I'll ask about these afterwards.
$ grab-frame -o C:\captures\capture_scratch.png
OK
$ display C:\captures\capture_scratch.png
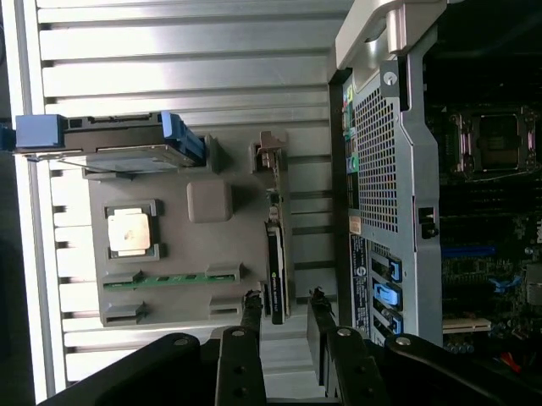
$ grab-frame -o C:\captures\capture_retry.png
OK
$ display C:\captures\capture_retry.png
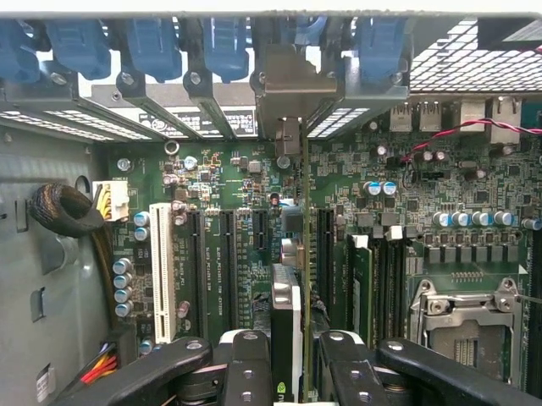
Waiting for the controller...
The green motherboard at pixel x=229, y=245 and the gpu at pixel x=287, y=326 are 9.8 centimetres apart.
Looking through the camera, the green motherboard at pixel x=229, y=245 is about 21.1 centimetres away.
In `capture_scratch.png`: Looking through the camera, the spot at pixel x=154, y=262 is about 36.6 centimetres away.
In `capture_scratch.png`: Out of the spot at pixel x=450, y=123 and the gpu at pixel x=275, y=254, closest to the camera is the gpu at pixel x=275, y=254.
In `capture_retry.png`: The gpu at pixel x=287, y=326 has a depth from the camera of 12.1 centimetres.
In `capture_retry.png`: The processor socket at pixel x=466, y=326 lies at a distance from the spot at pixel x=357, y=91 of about 19.4 centimetres.
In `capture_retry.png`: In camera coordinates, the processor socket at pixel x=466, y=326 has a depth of 21.9 centimetres.
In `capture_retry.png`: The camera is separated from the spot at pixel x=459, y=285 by 21.9 centimetres.
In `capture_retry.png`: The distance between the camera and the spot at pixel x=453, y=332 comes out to 21.9 centimetres.
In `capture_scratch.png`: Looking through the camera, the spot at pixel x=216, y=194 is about 22.7 centimetres away.
